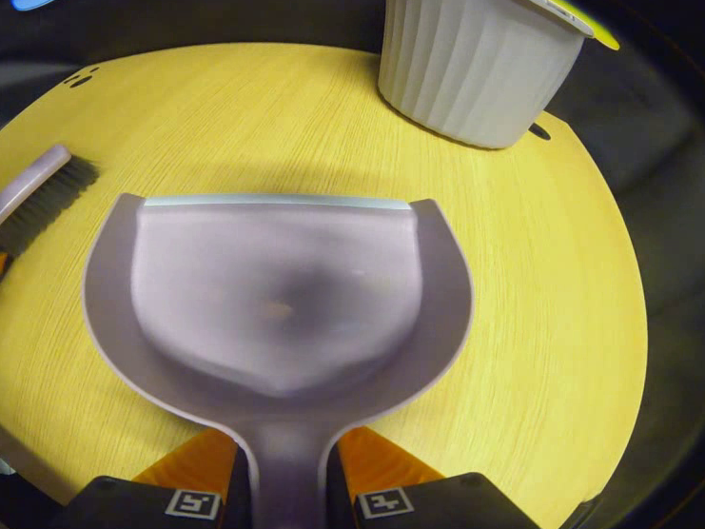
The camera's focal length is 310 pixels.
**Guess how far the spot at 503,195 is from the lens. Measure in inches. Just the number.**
9.9

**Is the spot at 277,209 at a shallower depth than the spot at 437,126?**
Yes.

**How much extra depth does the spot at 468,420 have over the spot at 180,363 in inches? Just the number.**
1.2

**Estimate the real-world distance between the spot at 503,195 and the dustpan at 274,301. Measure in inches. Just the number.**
8.9

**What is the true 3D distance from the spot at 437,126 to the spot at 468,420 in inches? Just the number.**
10.9

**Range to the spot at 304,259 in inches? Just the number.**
6.8

